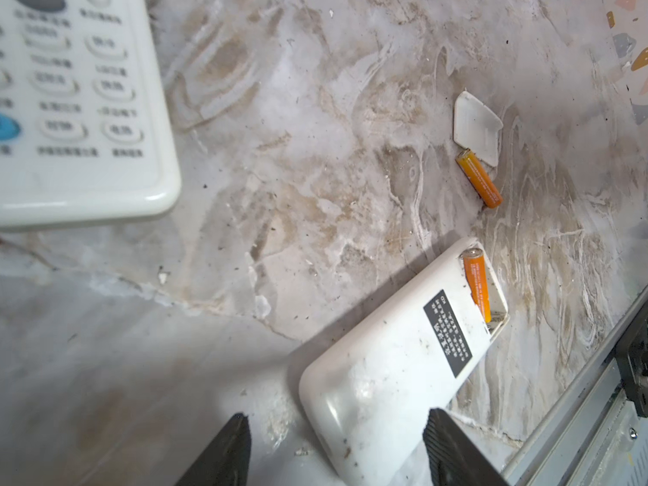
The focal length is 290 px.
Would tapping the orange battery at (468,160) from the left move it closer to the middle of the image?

No

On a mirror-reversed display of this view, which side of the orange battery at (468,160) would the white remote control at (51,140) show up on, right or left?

Right

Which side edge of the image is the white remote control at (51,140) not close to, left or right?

Right

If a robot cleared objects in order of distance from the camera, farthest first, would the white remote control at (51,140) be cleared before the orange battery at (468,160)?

No

